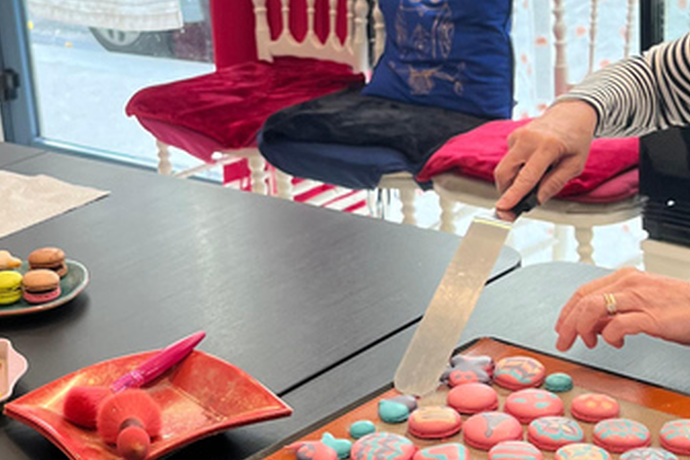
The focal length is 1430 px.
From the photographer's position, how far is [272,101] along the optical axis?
3.71m

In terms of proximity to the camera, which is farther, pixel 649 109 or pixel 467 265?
pixel 649 109

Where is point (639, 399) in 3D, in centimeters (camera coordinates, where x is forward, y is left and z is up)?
(141, -28, -16)

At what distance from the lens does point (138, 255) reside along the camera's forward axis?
1903mm

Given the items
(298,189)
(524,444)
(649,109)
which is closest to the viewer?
(524,444)

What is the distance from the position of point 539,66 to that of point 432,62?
0.37 metres

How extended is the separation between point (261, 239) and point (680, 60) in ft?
2.14

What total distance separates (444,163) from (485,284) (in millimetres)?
1449

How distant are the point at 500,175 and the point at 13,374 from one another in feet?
2.23

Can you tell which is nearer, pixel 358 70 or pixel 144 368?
pixel 144 368

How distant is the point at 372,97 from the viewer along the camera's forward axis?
3.61 m

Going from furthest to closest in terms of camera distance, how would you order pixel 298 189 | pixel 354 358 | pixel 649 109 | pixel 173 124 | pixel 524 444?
pixel 298 189
pixel 173 124
pixel 649 109
pixel 354 358
pixel 524 444

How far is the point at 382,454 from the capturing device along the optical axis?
1318 millimetres

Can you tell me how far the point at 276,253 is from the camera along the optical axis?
6.17 ft

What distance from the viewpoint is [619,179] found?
3.13 meters

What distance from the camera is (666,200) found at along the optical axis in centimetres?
317

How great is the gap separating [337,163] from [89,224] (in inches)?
55.3

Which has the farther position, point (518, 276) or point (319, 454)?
point (518, 276)

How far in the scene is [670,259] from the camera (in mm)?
3259

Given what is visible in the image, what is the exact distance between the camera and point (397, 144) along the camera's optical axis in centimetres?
331

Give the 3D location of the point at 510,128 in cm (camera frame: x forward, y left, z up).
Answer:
(329, -38, 23)

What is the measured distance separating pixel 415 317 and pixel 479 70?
1859 millimetres

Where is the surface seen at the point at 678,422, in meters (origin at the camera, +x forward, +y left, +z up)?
(1.34, -0.30, -0.17)
